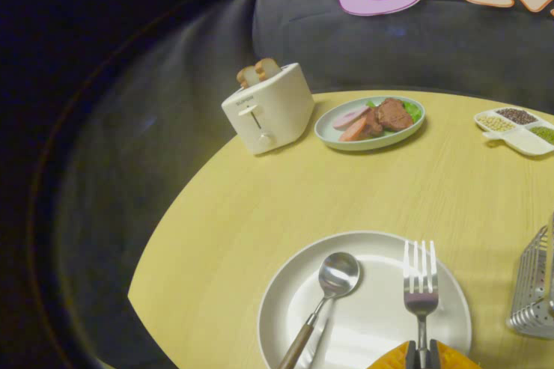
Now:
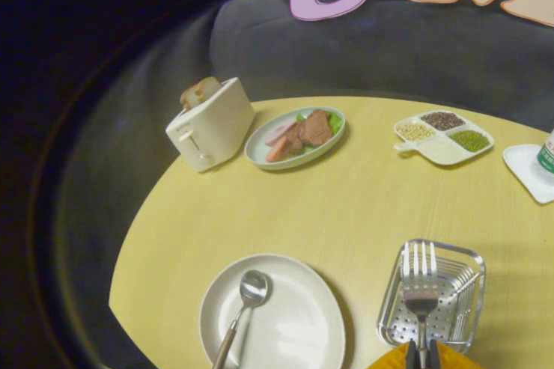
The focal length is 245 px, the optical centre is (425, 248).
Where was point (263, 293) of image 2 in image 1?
[354, 279]
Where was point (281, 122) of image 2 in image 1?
[351, 108]
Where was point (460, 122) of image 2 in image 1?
[533, 118]
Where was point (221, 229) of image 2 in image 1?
[287, 210]
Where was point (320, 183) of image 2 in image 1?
[408, 166]
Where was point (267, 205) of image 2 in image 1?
[347, 186]
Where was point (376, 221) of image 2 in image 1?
[478, 205]
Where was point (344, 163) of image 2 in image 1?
[430, 149]
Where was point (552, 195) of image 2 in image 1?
out of view
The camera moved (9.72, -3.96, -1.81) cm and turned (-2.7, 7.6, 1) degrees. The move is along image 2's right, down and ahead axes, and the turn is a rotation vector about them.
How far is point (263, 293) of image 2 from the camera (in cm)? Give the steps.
Match in image 1: (354, 279)
Lens distortion: too large to triangulate
Depth ≈ 26.7 cm
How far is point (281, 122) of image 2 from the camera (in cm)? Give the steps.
Match in image 1: (351, 108)
Lens distortion: too large to triangulate
Depth ≈ 41.7 cm
